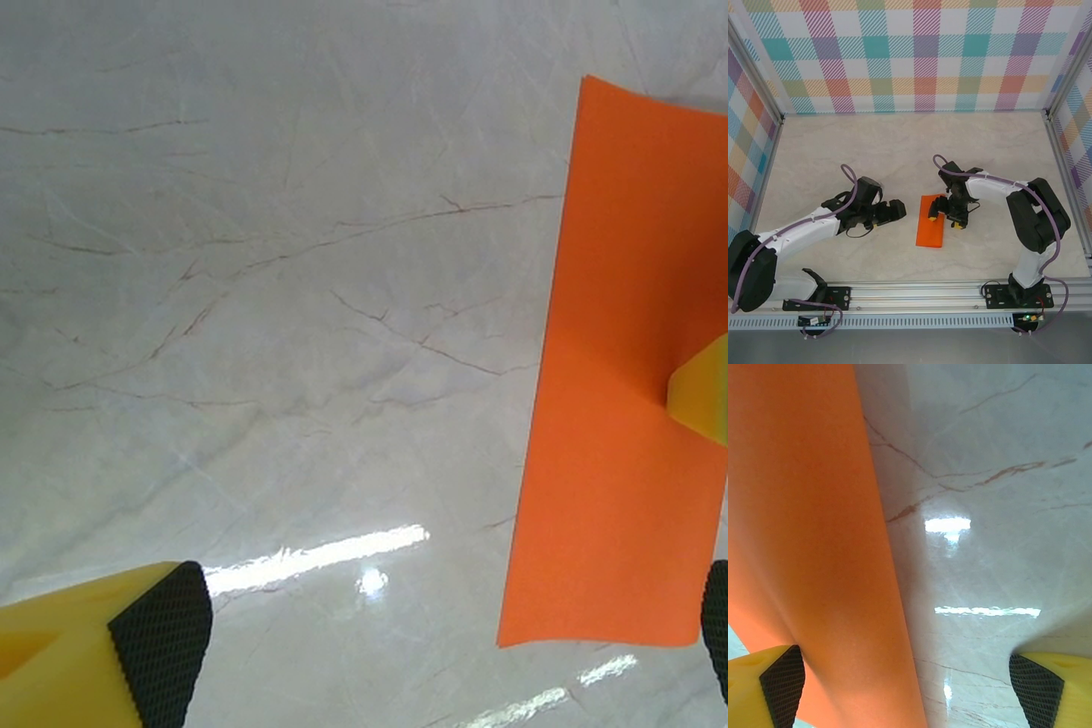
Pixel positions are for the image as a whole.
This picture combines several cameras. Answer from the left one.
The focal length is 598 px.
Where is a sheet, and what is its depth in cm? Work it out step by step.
Location: (625, 378)
Edge pixels: (602, 640), (683, 108)
Apparent size = √((683 - 602)² + (640 - 108)²) = 538 px
True size ≈ 20.4 cm
Distance from the camera = focal length × true size / apparent size = 598 × 20.4 / 538 = 22.7 cm
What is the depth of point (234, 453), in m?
0.143
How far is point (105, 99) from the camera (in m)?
0.119
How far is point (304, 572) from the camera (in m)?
0.158
